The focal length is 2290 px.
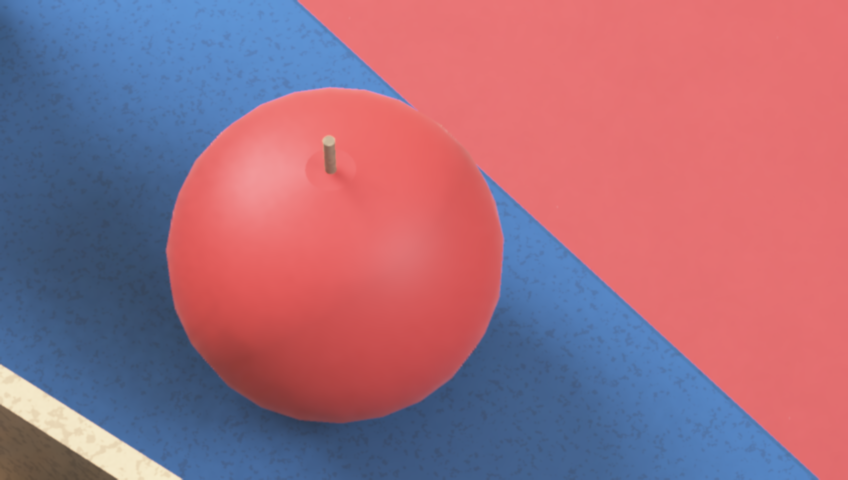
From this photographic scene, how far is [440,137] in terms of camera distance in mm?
478

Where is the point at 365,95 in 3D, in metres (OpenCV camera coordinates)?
(-0.012, -0.030, 0.482)

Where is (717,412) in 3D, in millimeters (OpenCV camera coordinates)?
(65, 38, 507)

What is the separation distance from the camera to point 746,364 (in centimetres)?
152.2

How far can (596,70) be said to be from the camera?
1.651m

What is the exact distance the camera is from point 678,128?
5.327 feet

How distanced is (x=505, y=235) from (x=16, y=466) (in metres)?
0.137

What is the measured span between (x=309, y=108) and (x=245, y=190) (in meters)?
0.024

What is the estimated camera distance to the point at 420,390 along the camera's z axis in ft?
1.563

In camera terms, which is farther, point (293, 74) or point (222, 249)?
point (293, 74)

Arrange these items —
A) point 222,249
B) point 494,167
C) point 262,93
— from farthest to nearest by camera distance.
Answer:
point 494,167
point 262,93
point 222,249

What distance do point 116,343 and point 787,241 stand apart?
3.625 ft

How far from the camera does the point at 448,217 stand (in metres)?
0.465

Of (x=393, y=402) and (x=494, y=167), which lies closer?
(x=393, y=402)

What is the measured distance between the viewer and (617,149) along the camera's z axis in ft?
5.296

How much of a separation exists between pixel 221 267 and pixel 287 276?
0.015m

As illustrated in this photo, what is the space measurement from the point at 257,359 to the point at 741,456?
0.112 metres

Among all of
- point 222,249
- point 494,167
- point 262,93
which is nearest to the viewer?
point 222,249

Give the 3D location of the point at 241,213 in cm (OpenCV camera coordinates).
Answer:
(-3.7, -0.5, 46.1)

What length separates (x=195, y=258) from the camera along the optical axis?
46.8 cm

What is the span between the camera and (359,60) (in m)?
0.559
